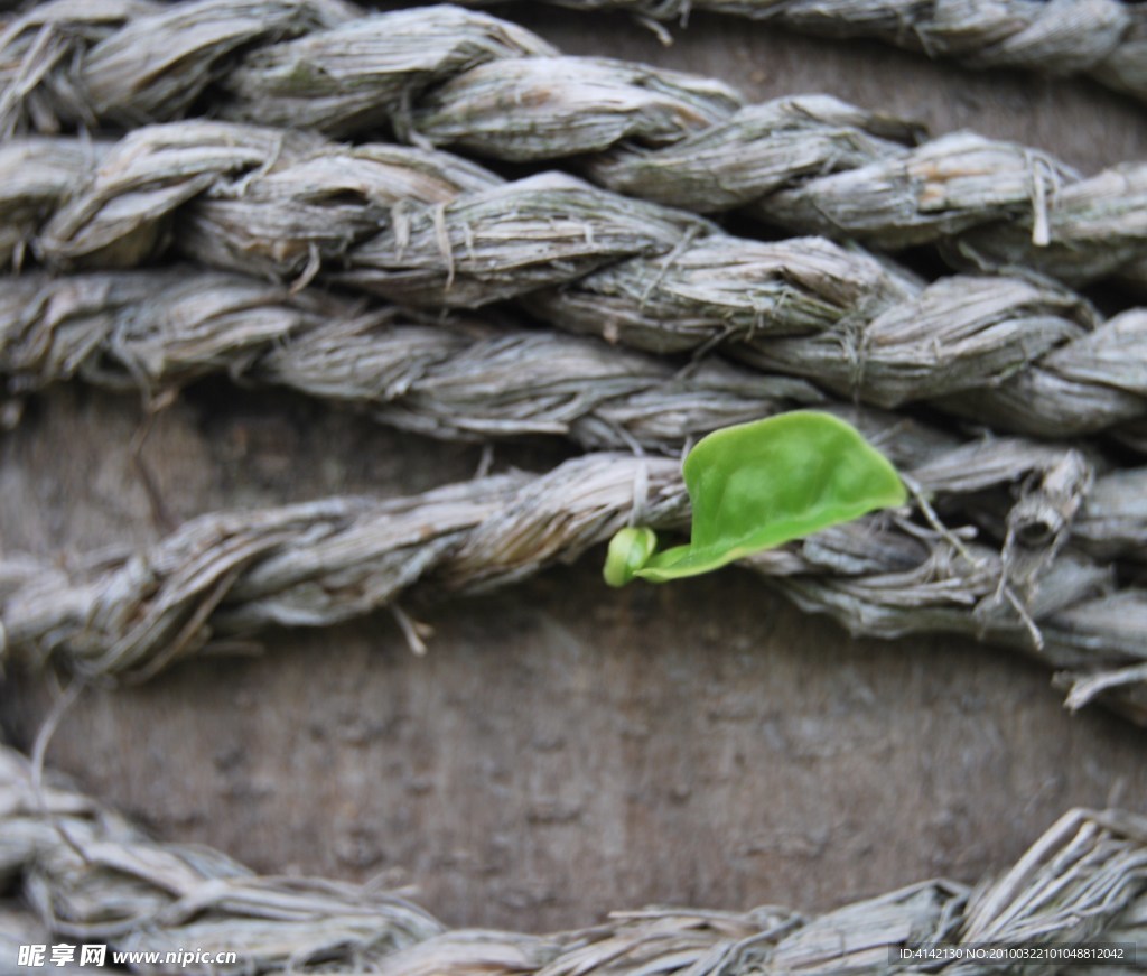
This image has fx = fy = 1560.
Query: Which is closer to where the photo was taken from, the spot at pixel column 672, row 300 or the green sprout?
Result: the green sprout
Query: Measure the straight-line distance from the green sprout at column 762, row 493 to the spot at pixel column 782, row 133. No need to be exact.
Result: 7 cm
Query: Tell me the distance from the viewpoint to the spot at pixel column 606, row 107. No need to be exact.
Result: 21 cm
